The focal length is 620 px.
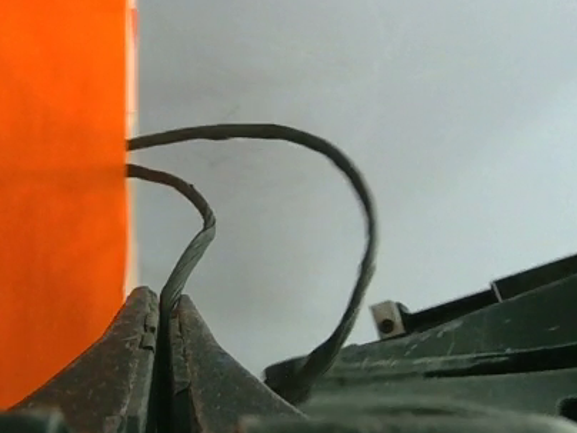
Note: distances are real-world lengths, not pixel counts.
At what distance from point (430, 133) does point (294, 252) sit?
0.193 m

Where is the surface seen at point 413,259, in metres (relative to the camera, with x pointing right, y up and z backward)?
(0.127, -0.045, -0.684)

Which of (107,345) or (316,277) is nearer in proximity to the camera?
(107,345)

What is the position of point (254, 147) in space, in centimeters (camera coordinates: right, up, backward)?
(-3.7, 7.2, -65.7)

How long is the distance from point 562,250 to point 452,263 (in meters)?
0.099

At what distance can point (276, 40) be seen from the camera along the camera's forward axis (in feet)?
1.983

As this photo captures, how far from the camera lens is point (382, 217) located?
0.667m

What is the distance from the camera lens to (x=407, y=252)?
680mm

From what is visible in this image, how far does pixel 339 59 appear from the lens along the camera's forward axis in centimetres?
60.2

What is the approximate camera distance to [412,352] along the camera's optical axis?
17.8 centimetres

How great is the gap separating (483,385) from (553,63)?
46.5 cm

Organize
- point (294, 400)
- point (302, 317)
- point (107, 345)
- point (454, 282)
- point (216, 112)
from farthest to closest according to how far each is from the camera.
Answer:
point (302, 317) → point (454, 282) → point (216, 112) → point (294, 400) → point (107, 345)

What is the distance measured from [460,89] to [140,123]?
1.054 ft

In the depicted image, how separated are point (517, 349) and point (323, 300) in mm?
546

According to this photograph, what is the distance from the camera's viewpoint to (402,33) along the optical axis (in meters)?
0.584

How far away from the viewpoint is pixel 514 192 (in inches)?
24.82

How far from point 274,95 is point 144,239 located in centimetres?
24.5

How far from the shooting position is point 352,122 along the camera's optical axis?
2.056ft

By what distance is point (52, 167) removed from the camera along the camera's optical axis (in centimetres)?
17.2

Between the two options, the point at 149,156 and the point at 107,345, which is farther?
the point at 149,156

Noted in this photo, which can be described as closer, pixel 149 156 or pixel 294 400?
pixel 294 400

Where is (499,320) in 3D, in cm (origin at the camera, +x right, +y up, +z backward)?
(6.0, -3.0, -19.2)

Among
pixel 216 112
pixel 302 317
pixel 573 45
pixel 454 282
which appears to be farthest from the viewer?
pixel 302 317
